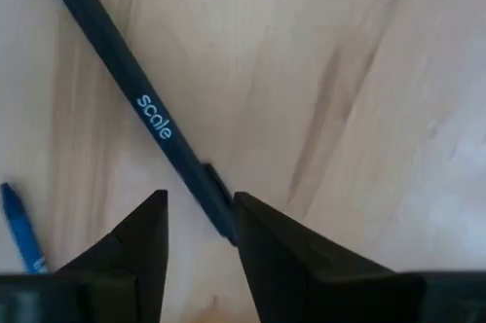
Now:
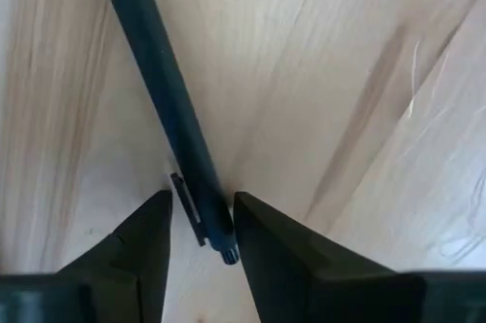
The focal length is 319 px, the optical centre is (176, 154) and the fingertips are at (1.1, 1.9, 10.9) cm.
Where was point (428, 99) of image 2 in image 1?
[365, 101]
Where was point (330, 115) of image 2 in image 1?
[294, 116]
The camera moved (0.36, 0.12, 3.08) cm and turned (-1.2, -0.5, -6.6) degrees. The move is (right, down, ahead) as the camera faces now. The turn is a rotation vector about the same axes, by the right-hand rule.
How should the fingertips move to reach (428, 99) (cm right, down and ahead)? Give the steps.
In image 1: (365, 101)
Lens distortion: small
Corrected for the turn = (365, 101) rotated by (1.2, 0.5, 6.6) degrees = (375, 116)
Shift in x = 375 − 428 = -53 px
Pixels from centre = 375 − 176 = 199 px
Depth = (focal length × move right − pixels from centre × move ahead) / shift = (319 × 0.36 − 199 × 3.08) / (-53) = (114.84 − 612.92) / (-53) = -498.08 / (-53) = 9.4 cm
Right of the camera = (x − centre x) × depth / focal length = (428 − 176) × 9.4 / 319 = 7.4 cm
Down from the camera = (y − centre y) × depth / focal length = (99 − 154) × 9.4 / 319 = -1.6 cm
Offset = (right, down, depth) − fingertips = (7.4, -1.6, 9.4) − (1.1, 1.9, 10.9) = (6.3, -3.5, -1.5) cm
Between the fingers? no
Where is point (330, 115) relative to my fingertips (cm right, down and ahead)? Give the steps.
In image 1: (294, 116)
Lens distortion: small
Corrected for the turn = (294, 116) rotated by (1.2, 0.5, 6.6) degrees = (301, 123)
Shift in x = 301 − 330 = -29 px
Pixels from centre = 301 − 176 = 125 px
Depth = (focal length × move right − pixels from centre × move ahead) / shift = (319 × 0.36 − 125 × 3.08) / (-29) = (114.84 − 385) / (-29) = -270.16 / (-29) = 9.3 cm
Right of the camera = (x − centre x) × depth / focal length = (330 − 176) × 9.3 / 319 = 4.5 cm
Down from the camera = (y − centre y) × depth / focal length = (115 − 154) × 9.3 / 319 = -1.1 cm
Offset = (right, down, depth) − fingertips = (4.5, -1.1, 9.3) − (1.1, 1.9, 10.9) = (3.4, -3.0, -1.6) cm
Between the fingers? no
